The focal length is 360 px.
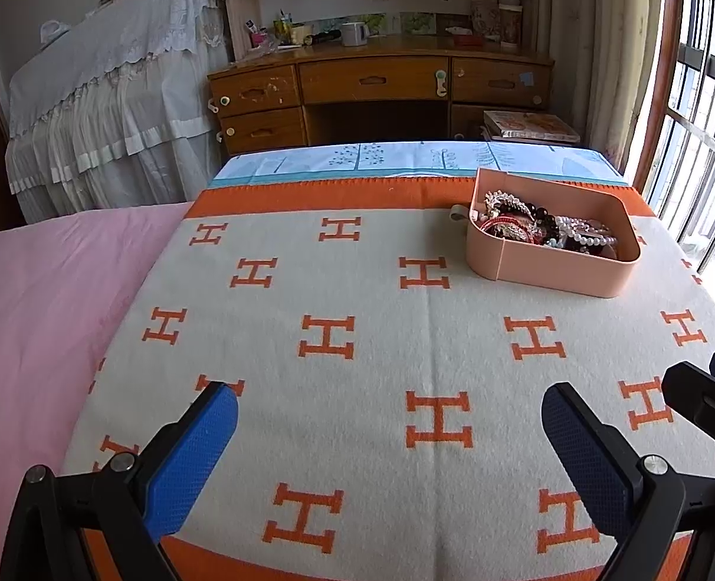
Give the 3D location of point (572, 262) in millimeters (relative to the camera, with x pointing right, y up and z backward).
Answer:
(187, 24, -277)

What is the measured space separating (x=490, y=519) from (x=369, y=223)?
0.32 meters

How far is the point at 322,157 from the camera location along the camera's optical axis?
0.55 m

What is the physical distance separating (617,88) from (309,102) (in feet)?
3.10

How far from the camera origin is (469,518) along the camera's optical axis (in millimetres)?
186

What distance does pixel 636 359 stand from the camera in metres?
0.24

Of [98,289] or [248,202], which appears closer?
[248,202]

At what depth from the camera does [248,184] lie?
0.52 m

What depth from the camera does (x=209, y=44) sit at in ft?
3.62

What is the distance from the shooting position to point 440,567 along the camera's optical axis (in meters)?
0.17

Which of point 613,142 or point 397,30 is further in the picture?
point 397,30

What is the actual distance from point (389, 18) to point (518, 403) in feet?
5.37

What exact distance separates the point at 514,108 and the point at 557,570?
4.001 feet

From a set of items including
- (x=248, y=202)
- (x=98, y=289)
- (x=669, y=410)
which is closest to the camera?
(x=669, y=410)

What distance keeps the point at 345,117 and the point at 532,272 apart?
4.299ft

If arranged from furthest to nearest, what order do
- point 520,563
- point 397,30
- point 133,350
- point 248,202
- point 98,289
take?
point 397,30
point 98,289
point 248,202
point 133,350
point 520,563

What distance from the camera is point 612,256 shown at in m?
0.30

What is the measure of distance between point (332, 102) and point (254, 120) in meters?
0.30

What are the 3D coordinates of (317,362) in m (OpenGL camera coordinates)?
(-0.032, -0.057, -0.285)

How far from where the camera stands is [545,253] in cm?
28.3

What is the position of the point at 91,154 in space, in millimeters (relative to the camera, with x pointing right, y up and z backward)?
(-1163, 568, -1170)

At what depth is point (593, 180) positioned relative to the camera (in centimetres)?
44.1

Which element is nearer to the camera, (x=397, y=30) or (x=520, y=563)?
(x=520, y=563)
